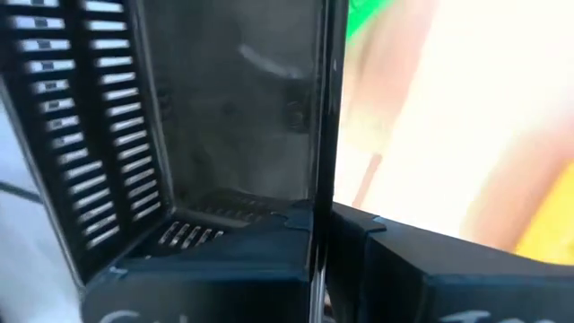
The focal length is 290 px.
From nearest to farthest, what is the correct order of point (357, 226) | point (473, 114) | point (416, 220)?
point (357, 226) → point (473, 114) → point (416, 220)

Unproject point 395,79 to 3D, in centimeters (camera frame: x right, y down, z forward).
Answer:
(9.7, -7.6, 26.4)

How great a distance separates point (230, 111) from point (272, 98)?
0.035m

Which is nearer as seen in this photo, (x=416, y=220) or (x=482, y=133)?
(x=482, y=133)

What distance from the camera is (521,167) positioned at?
0.265 metres

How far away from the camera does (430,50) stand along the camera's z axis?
249mm

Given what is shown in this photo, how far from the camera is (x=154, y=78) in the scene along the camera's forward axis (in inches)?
8.85

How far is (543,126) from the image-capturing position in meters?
0.249

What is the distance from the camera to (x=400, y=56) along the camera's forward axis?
256 millimetres

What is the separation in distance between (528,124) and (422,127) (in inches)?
3.38

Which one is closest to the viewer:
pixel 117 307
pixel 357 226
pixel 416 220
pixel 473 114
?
pixel 117 307

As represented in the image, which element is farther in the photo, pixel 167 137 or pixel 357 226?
pixel 167 137

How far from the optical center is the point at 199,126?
0.761 ft

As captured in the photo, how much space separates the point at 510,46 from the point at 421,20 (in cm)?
7.4

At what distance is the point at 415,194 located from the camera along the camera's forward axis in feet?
0.982

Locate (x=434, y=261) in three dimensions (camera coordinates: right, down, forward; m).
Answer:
(0.024, 0.016, 0.047)

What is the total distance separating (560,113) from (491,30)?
9.2 centimetres

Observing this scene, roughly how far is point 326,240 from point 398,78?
22.3 centimetres

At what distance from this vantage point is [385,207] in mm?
314

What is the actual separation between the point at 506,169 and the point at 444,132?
67 mm

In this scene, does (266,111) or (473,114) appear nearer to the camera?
(266,111)

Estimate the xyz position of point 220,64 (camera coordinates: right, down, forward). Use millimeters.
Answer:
(-51, -73, 213)

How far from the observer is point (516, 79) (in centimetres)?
24.1
